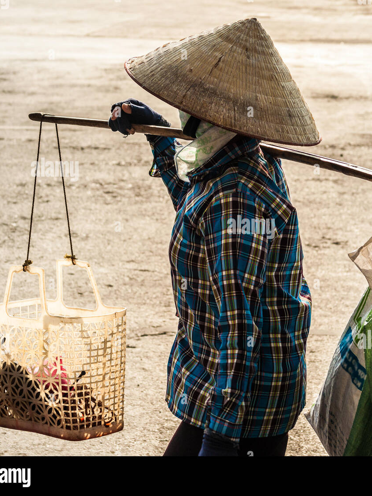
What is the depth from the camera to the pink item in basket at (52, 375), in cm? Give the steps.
Edges: (27, 367), (72, 388)
Physical size across the line of sight: about 18.1 cm
Size in pixels = sqrt((72 - 27)^2 + (388 - 367)^2) = 50 px
Focal length: about 1420 px
Depth = focal length * physical size / size in pixels = 1420 * 18.1 / 50 = 514.0 cm
